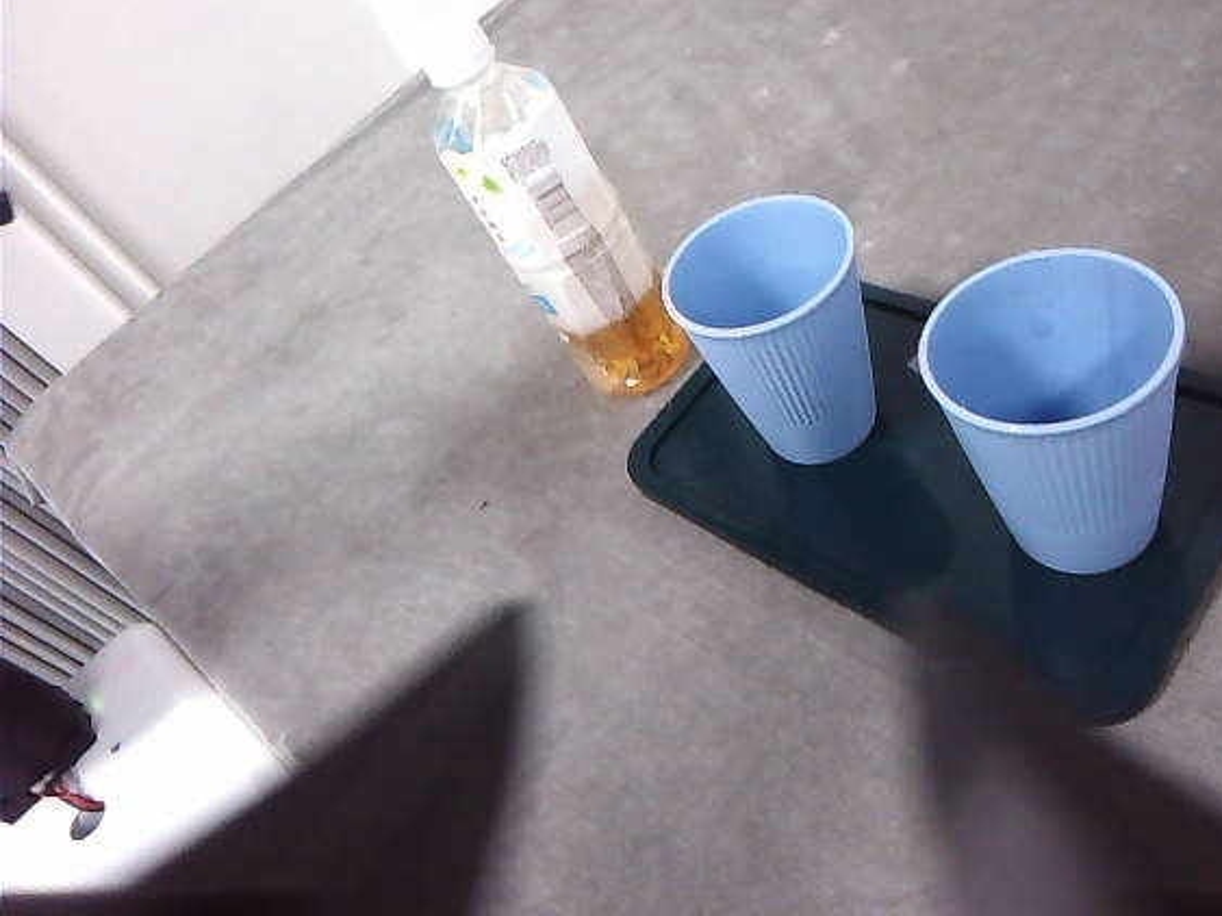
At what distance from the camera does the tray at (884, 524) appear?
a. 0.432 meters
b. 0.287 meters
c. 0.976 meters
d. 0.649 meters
a
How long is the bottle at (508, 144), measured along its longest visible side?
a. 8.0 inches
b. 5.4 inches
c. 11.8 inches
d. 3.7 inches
a
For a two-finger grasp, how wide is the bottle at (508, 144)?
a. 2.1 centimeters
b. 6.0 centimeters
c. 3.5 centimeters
b
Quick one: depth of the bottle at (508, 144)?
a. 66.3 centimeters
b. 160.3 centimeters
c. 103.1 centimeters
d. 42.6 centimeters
d
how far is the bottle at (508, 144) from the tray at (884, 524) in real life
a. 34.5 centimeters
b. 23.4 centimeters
b
